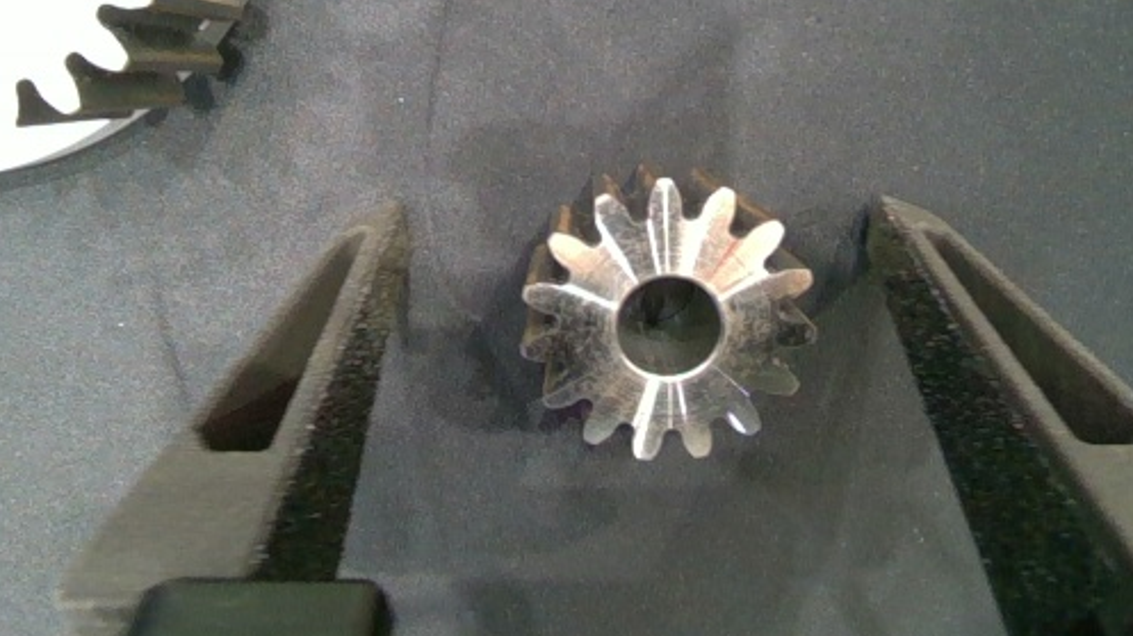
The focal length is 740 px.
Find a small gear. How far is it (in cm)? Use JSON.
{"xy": [666, 322], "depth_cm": 11.2}
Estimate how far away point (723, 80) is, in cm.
12.1
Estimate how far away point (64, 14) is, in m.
0.085
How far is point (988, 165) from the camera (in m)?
0.124
